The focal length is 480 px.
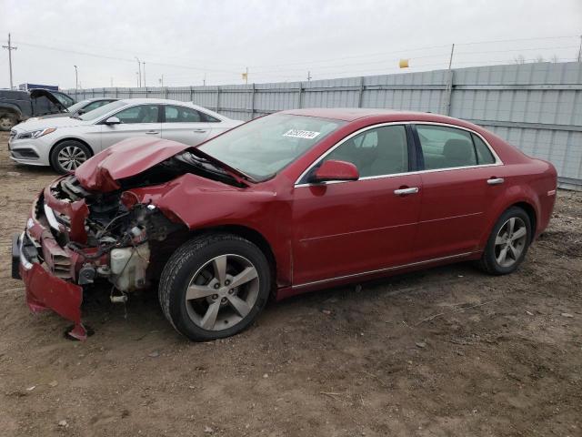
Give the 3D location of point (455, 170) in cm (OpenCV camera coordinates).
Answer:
(143, -42, 420)

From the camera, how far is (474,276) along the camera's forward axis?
190 inches

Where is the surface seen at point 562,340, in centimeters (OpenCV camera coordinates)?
(204, 91, 363)

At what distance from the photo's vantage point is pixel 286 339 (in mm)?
3387

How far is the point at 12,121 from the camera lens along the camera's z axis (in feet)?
60.3

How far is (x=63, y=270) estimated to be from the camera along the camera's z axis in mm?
3016

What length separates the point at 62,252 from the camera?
119 inches

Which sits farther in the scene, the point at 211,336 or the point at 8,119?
the point at 8,119

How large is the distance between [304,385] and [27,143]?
8.18m

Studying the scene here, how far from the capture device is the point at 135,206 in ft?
10.3

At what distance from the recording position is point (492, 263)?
4.72 metres

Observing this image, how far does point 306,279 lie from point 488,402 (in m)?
1.43

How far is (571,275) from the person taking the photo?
496 cm

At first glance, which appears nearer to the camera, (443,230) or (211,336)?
(211,336)

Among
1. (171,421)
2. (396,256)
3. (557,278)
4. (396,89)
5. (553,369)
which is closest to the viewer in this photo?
(171,421)

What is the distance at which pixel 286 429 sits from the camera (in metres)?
2.50

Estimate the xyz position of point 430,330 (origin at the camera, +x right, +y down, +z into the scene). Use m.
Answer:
(1.05, 0.85, 3.64)

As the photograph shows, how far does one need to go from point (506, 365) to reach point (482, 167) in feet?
6.18

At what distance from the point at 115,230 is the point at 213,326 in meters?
0.93

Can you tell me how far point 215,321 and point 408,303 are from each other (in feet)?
5.66

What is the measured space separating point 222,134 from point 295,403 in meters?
2.77

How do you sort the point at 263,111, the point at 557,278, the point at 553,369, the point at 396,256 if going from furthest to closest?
1. the point at 263,111
2. the point at 557,278
3. the point at 396,256
4. the point at 553,369
